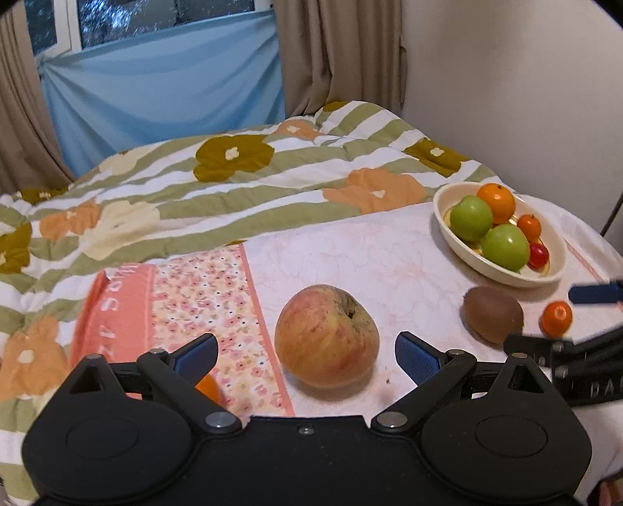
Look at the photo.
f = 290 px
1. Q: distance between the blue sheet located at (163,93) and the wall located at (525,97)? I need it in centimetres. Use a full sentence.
The wall located at (525,97) lies at a distance from the blue sheet located at (163,93) of about 150.7 cm.
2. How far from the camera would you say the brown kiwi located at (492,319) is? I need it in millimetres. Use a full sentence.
The camera is separated from the brown kiwi located at (492,319) by 211 mm.
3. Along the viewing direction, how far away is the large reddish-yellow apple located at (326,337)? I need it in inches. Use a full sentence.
The depth of the large reddish-yellow apple located at (326,337) is 6.6 in.
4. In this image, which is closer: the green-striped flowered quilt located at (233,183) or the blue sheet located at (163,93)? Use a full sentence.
Looking at the green-striped flowered quilt located at (233,183) and the blue sheet located at (163,93), the camera sits closer to the green-striped flowered quilt.
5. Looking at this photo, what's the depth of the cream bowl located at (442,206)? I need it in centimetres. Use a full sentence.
The estimated depth of the cream bowl located at (442,206) from the camera is 34.1 cm.
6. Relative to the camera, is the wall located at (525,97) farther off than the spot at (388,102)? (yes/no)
No
